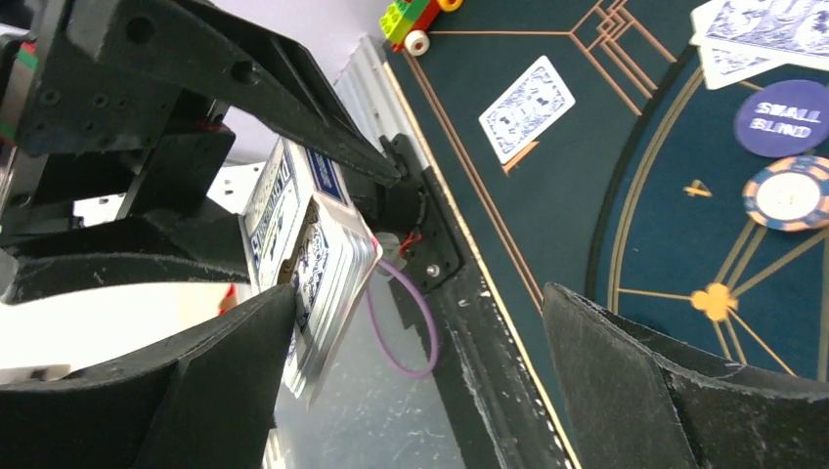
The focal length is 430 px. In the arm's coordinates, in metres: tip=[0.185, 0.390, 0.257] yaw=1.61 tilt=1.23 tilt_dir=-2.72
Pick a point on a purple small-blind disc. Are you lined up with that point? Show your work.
Purple small-blind disc: at (781, 122)
Spot straight below the gripper: (416, 315)
Gap right in the image ≈ 0.094 m
Gap up in the image ≈ 0.122 m
Image right, in the arm's axes = (cos(yaw), sin(yaw)) = (cos(1.61), sin(1.61)) = (-0.039, 0.999)
Image up, in the arm's axes = (-sin(yaw), cos(yaw)) = (-0.999, -0.039)
Move = gap right × image right + gap up × image up = 0.094 × (-0.039, 0.999) + 0.122 × (-0.999, -0.039) = (-0.126, 0.089) m
Target = tip + move = (0.185, 0.390) + (-0.126, 0.089) = (0.059, 0.479) m
Distance to move = √((-0.126)² + 0.089²) = 0.154 m
Lined up (within 0.02 m)? 0.154 ≥ 0.02, so no
